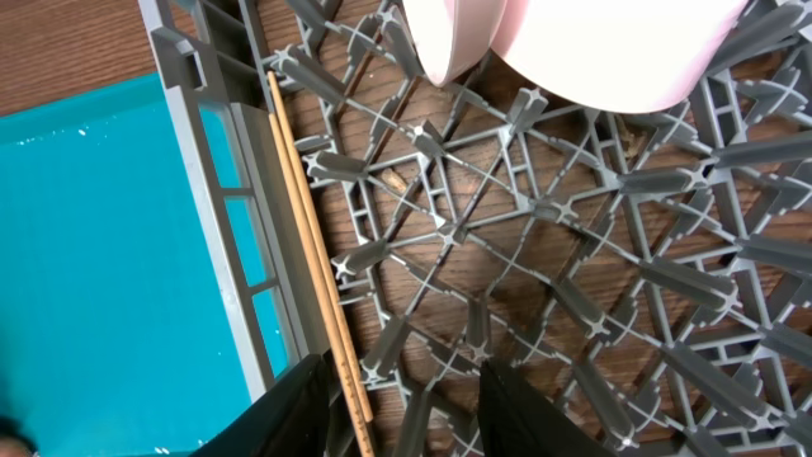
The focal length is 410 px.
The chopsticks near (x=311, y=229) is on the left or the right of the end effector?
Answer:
left
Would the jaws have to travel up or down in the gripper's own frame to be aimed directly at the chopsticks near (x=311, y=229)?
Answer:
down
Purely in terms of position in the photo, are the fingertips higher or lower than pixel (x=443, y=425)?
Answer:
higher
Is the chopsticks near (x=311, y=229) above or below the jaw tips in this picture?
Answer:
above
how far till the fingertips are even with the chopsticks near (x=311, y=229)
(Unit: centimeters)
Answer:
roughly 17.0 cm
